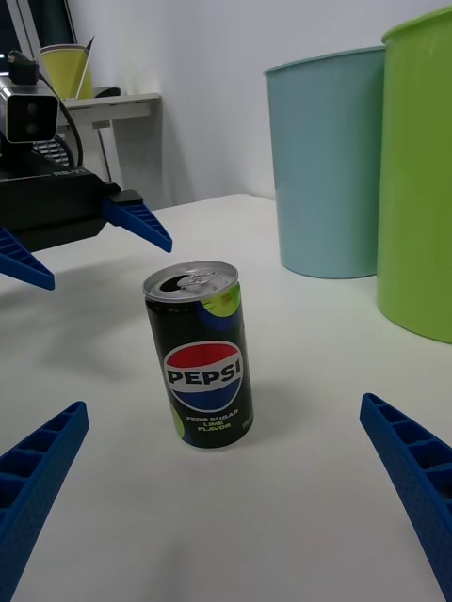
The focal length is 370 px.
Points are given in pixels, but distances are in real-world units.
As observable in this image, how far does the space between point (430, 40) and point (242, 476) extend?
283 mm

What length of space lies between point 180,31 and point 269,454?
4.171ft

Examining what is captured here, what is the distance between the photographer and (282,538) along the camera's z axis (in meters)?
0.169

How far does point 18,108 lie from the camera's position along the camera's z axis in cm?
30.8

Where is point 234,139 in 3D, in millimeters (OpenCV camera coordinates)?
(32, -436, 976)

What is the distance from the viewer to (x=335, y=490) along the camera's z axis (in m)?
0.187

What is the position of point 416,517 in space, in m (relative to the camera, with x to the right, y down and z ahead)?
(0.052, 0.057, 0.097)

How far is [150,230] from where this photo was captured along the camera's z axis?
34.5 cm

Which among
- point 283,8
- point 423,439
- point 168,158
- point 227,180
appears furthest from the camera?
point 168,158

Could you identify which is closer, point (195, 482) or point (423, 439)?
point (423, 439)

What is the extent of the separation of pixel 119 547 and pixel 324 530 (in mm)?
97

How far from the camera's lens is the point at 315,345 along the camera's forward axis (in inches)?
12.14

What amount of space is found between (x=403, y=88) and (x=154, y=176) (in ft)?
5.530

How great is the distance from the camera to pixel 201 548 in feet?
0.554

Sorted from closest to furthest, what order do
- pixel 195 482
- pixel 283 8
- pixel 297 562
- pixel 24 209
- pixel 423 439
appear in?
pixel 423 439, pixel 297 562, pixel 195 482, pixel 24 209, pixel 283 8

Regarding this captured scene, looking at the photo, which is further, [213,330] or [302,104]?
[302,104]

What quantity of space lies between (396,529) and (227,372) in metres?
0.106

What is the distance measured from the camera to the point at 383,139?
29.5 cm

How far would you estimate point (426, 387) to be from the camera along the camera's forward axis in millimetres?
247

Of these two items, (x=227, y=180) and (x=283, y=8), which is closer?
(x=283, y=8)

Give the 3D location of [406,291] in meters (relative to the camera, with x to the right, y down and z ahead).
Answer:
(0.150, -0.011, 0.301)

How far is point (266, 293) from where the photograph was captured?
410 mm

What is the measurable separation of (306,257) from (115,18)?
188.9cm
